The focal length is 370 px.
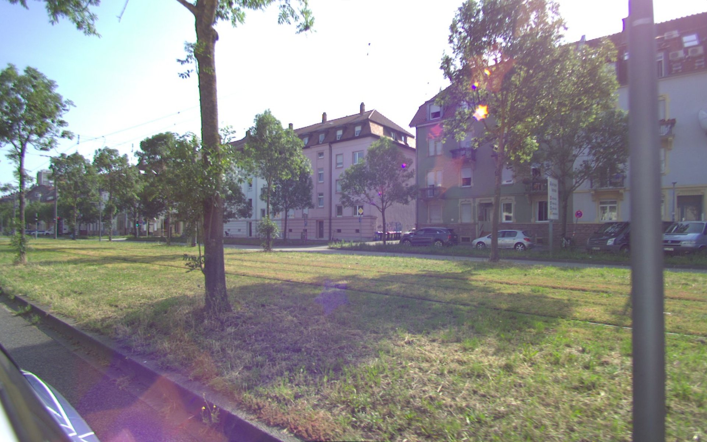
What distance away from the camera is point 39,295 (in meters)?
7.20

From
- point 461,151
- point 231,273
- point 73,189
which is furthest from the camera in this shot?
point 73,189

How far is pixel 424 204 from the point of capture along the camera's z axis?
37636mm

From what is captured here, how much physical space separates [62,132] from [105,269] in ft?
17.9

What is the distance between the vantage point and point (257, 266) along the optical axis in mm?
12852

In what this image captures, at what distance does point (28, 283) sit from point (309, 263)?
26.6ft

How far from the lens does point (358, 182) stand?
106ft

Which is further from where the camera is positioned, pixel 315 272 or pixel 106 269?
pixel 106 269

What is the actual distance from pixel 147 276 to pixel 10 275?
3.91 m

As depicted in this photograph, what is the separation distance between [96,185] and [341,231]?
31.4m

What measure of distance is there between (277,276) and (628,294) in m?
7.88

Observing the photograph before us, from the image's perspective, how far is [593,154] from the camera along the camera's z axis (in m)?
23.8

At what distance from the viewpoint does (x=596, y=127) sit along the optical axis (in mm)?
20212

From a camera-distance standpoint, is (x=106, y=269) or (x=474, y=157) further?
(x=474, y=157)

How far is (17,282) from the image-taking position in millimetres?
8968

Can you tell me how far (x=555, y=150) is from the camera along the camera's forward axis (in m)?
21.1

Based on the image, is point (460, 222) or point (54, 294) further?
point (460, 222)

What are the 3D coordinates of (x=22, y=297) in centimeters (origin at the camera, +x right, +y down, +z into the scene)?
(-638, 147, 720)

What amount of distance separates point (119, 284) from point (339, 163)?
38650 millimetres

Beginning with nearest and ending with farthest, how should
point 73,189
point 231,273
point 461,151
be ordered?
1. point 231,273
2. point 461,151
3. point 73,189

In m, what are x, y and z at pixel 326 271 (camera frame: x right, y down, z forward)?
(-0.65, 1.53, 11.19)

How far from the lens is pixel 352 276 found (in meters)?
10.0

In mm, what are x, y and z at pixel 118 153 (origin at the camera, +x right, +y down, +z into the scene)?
(-24220, -6838, 38657)
